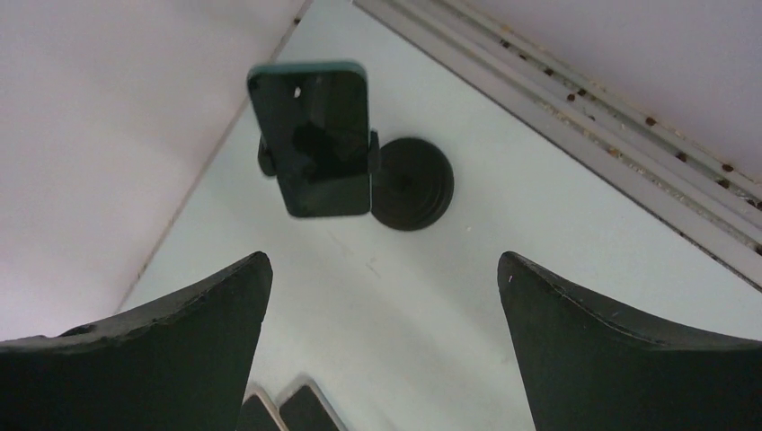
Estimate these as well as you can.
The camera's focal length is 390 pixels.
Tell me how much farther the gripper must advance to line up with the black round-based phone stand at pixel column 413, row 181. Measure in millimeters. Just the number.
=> 241
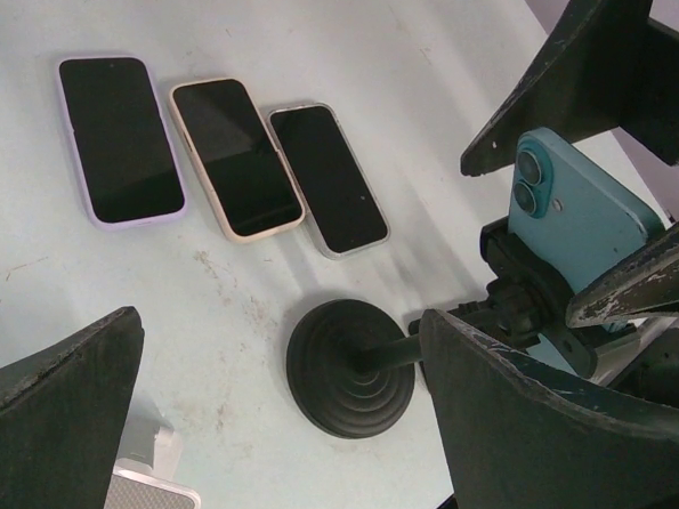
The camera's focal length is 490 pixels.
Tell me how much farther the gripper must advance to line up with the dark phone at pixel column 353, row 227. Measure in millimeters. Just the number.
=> 223
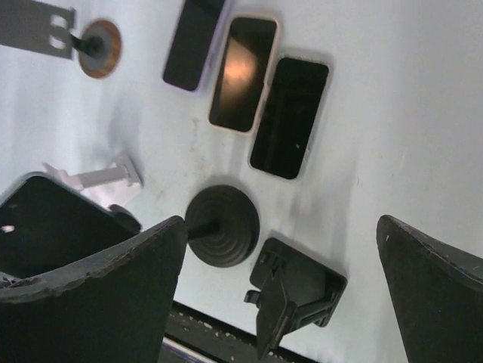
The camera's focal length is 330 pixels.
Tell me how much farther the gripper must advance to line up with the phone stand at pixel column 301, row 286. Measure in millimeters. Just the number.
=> 73
